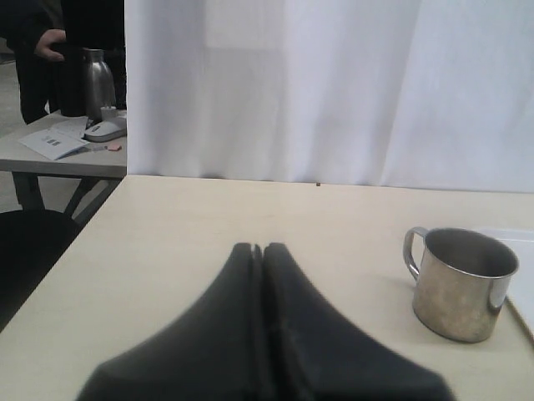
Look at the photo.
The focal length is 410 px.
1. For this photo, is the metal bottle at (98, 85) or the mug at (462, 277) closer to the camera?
Closer: the mug
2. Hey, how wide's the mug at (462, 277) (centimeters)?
roughly 10.2 centimeters
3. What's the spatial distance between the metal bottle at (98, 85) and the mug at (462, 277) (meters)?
Roughly 0.862 meters in a straight line.
